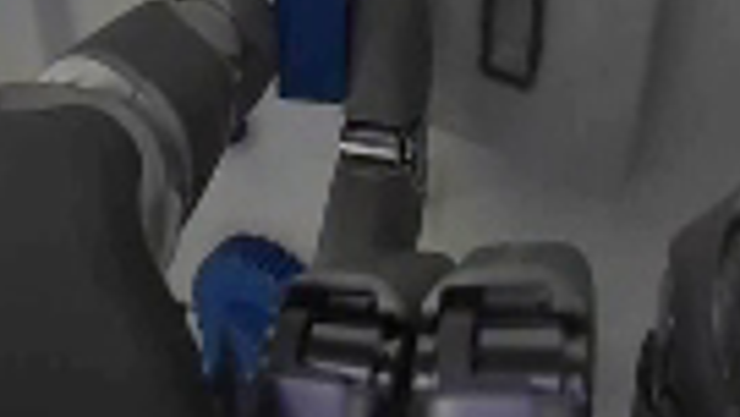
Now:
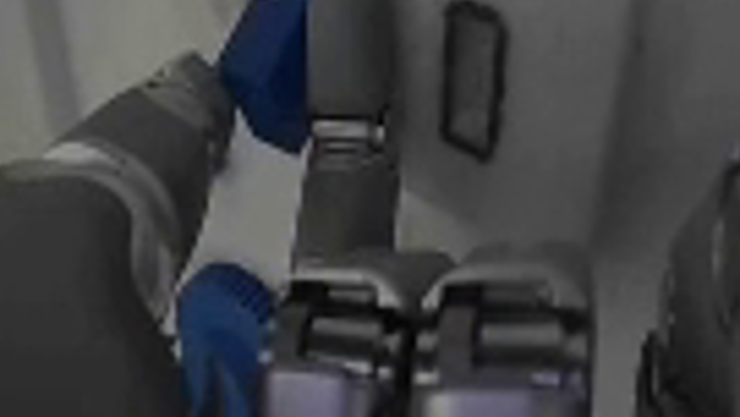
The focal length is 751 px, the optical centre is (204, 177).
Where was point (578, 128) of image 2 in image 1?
[616, 48]
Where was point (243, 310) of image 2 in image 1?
[267, 277]
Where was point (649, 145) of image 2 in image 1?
[684, 57]
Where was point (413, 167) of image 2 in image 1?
[451, 109]
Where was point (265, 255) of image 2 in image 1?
[291, 219]
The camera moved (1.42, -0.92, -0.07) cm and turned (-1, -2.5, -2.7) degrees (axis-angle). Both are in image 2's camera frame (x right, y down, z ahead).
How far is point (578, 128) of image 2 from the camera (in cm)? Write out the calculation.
Match in image 1: (616, 48)
Lens distortion: too large to triangulate
Depth by eye ≈ 10.6 cm
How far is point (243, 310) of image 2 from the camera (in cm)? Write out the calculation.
Match in image 1: (267, 277)
Lens distortion: too large to triangulate
Depth by eye ≈ 19.8 cm
